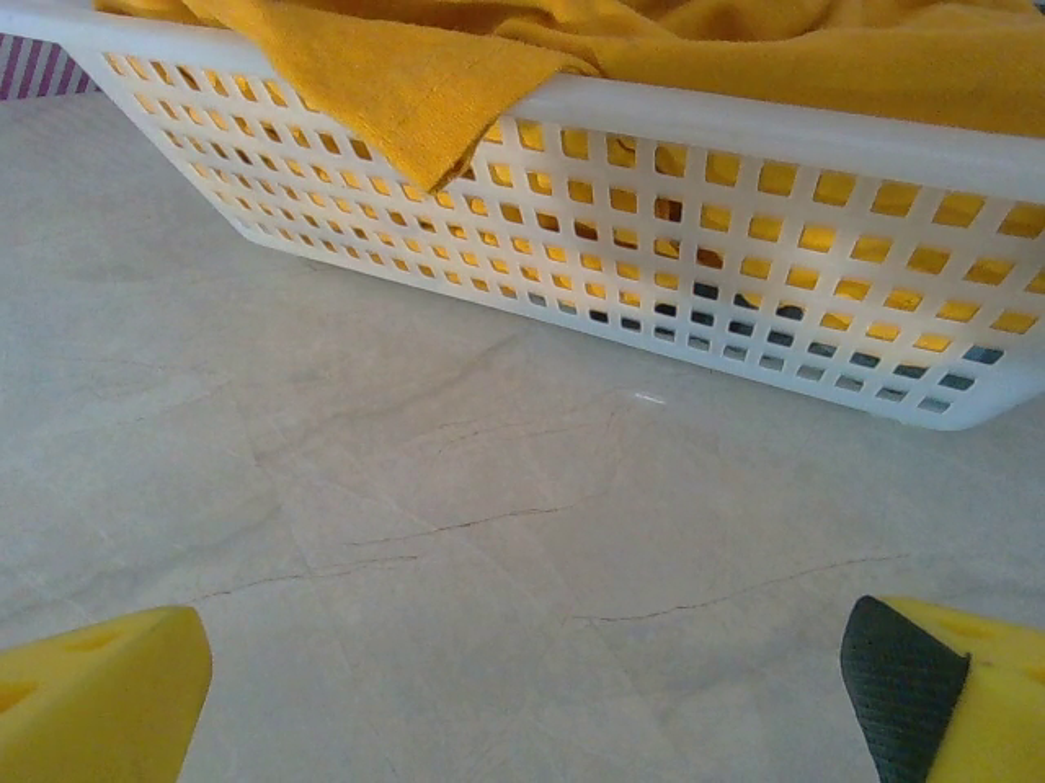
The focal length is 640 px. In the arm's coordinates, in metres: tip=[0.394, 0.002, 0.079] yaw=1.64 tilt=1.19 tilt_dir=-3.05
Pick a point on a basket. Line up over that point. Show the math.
Basket: pixel (846, 260)
Where the gripper would land: (542, 749)
Offset right in the picture ≈ 0.069 m
Offset up in the picture ≈ 0.076 m
Picture right, in the arm's axes = (cos(yaw), sin(yaw)) = (cos(1.64), sin(1.64)) = (-0.069, 0.998)
Picture up, in the arm's axes = (-sin(yaw), cos(yaw)) = (-0.998, -0.069)
Move = offset right · picture right + offset up · picture up = 0.069 · (-0.069, 0.998) + 0.076 · (-0.998, -0.069) = (-0.081, 0.064) m
Goal = tip + move = (0.394, 0.002) + (-0.081, 0.064) = (0.313, 0.066) m
Length of the move = √((-0.081)² + 0.064²) = 0.103 m
Lined up before moving (within 0.02 m)? 0.103 ≥ 0.02, so no
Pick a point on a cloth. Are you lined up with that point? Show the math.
Cloth: pixel (418, 74)
Where the gripper would land: (542, 749)
Offset right in the picture ≈ -0.018 m
Offset up in the picture ≈ 0.090 m
Picture right, in the arm's axes = (cos(yaw), sin(yaw)) = (cos(1.64), sin(1.64)) = (-0.069, 0.998)
Picture up, in the arm's axes = (-sin(yaw), cos(yaw)) = (-0.998, -0.069)
Move = offset right · picture right + offset up · picture up = -0.018 · (-0.069, 0.998) + 0.090 · (-0.998, -0.069) = (-0.089, -0.024) m
Goal = tip + move = (0.394, 0.002) + (-0.089, -0.024) = (0.305, -0.022) m
Length of the move = √((-0.089)² + (-0.024)²) = 0.092 m
Lined up (within 0.02 m)? 0.092 ≥ 0.02, so no
